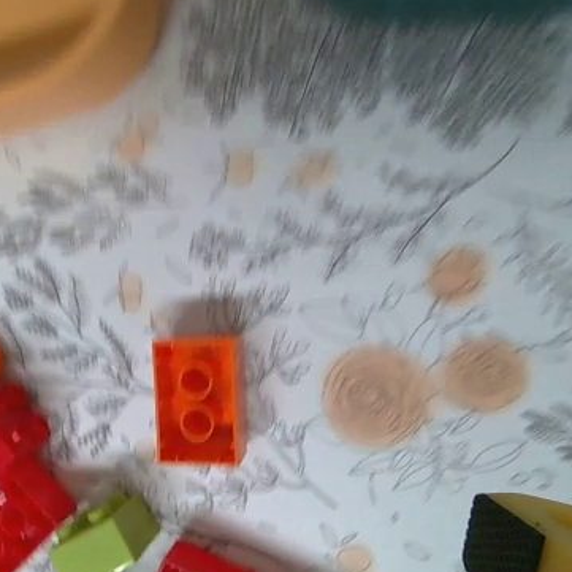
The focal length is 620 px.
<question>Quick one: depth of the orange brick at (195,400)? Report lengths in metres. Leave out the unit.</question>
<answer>0.237</answer>
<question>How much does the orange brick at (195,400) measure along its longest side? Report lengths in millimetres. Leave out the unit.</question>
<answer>50</answer>
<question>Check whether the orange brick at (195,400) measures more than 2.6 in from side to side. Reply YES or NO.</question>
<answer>NO.</answer>
